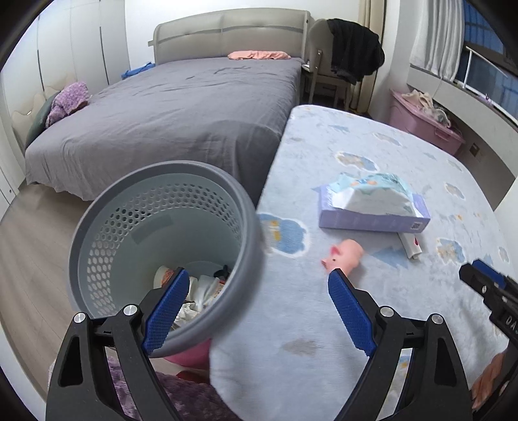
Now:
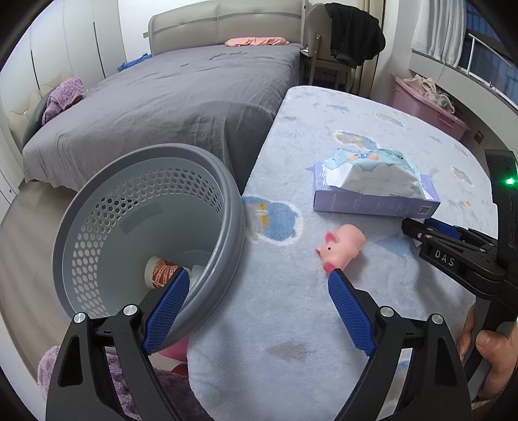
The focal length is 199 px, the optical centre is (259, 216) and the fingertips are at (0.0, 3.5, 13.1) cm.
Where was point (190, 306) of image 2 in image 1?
[217, 310]
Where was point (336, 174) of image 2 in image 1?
[340, 197]
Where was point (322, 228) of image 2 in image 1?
[326, 242]
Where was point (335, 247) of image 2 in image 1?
[339, 259]
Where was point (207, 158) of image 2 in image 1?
[222, 176]
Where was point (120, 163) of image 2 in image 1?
[135, 176]
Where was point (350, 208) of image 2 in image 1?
[350, 225]
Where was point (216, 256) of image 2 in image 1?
[238, 266]
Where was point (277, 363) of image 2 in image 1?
[291, 357]
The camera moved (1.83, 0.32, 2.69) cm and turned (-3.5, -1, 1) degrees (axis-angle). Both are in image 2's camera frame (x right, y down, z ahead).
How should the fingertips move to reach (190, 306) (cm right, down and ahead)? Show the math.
In image 1: (217, 310)
Lens distortion: too large to triangulate
Estimated depth ≈ 12.5 cm
Right of the camera ≈ -4.9 cm
Down from the camera ≈ 6.4 cm
From the fingertips = (right, down, depth) - fingertips = (-4.9, 6.4, 12.5) - (0.0, 3.5, 13.1) = (-4.9, 2.9, -0.6) cm
Between the fingers? no
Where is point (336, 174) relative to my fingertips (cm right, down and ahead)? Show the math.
In image 1: (340, 197)
Lens distortion: small
With the camera's turn undone = (340, 197) rotated by (3.5, 1, -1) degrees = (344, 183)
Parallax in y = 183 - 174 = 9 px, too small to triangulate
Estimated depth ≈ 15.5 cm
Right of the camera ≈ 6.4 cm
Down from the camera ≈ -3.5 cm
From the fingertips = (right, down, depth) - fingertips = (6.4, -3.5, 15.5) - (0.0, 3.5, 13.1) = (6.4, -7.0, 2.4) cm
Between the fingers? no
